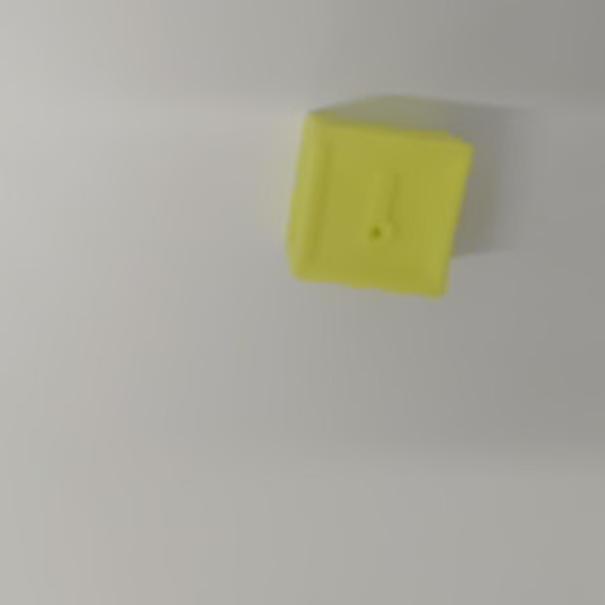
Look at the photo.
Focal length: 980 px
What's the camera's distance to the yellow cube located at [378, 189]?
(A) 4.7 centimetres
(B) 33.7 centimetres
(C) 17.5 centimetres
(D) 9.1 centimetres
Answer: (B)
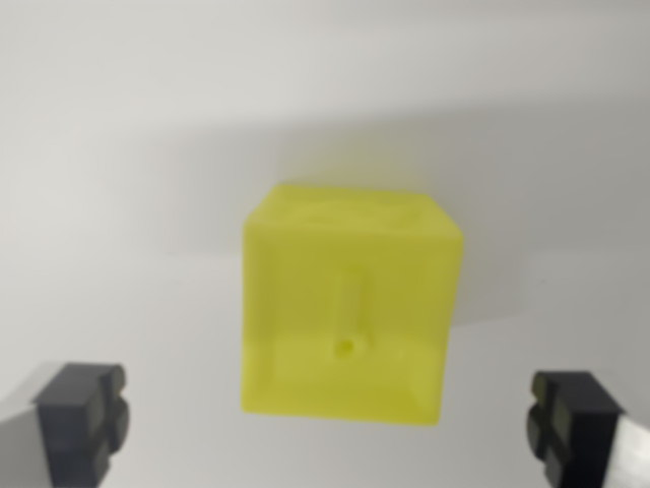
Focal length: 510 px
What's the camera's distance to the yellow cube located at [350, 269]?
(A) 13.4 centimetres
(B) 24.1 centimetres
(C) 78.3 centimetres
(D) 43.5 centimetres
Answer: (A)
